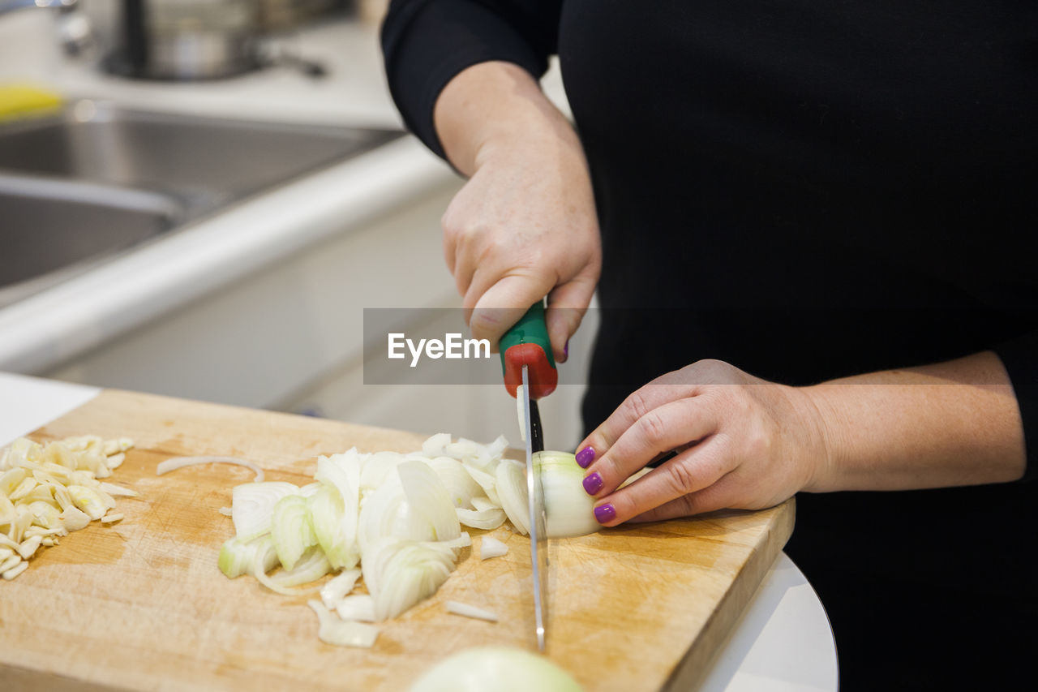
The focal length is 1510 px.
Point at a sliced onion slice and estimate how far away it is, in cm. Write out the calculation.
Position in the image: (206, 459)
Edge pixels: (159, 463), (262, 469)
Size in pixels = sqrt((262 - 159)^2 + (469 - 463)^2) = 103 px
Physical size: about 6.8 cm
Distance = focal length * physical size / size in pixels = 1510 * 6.8 / 103 = 99.7 cm
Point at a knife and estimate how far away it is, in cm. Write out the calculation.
Position in the image: (525, 389)
Edge pixels: (529, 311), (544, 648)
Size in pixels = sqrt((544 - 529)^2 + (648 - 311)^2) = 337 px
Physical size: about 21.5 cm
Distance = focal length * physical size / size in pixels = 1510 * 21.5 / 337 = 96.3 cm
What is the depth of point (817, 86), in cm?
94.7
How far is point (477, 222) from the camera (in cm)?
99.7
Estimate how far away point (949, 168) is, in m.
0.914
